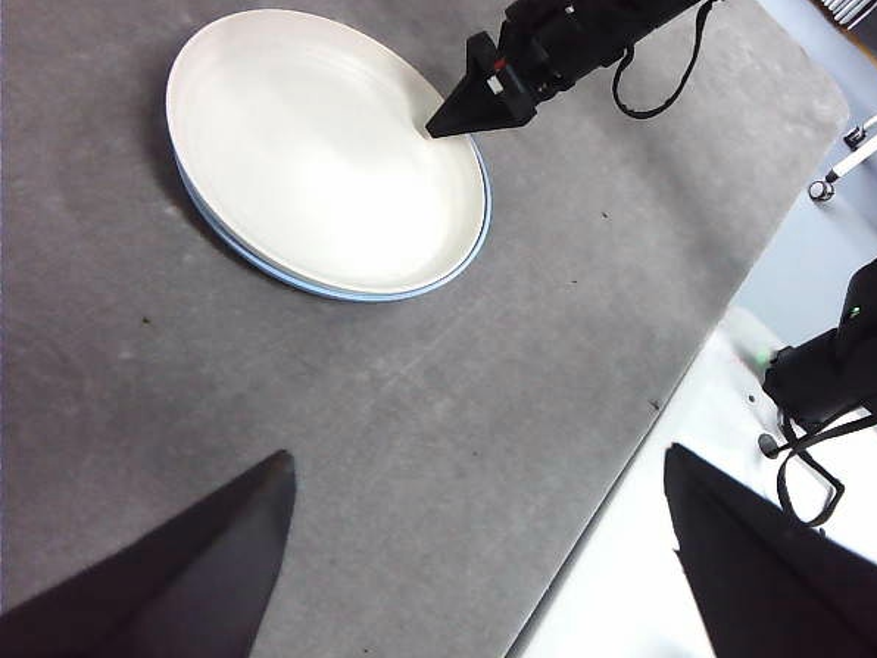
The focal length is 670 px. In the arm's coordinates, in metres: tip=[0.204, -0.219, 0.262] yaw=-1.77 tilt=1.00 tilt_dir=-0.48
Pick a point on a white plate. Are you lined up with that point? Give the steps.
White plate: pixel (318, 143)
Spot straight below the gripper: (280, 638)
Error right in the image ≈ -0.025 m (measured parallel to the ground, though from here the point appears right of the landing spot)
Error up in the image ≈ 0.290 m
Image right, in the arm's axes = (cos(yaw), sin(yaw)) = (cos(-1.77), sin(-1.77)) = (-0.198, -0.980)
Image up, in the arm's axes = (-sin(yaw), cos(yaw)) = (0.980, -0.198)
Move = error right * image right + error up * image up = -0.025 * (-0.198, -0.980) + 0.290 * (0.980, -0.198) = (0.289, -0.033) m
New position = tip + move = (0.204, -0.219) + (0.289, -0.033) = (0.493, -0.252) m
Distance to move = sqrt(0.289^2 + (-0.033)^2) = 0.291 m
Lined up (within 0.02 m)? 0.291 >= 0.02, so no
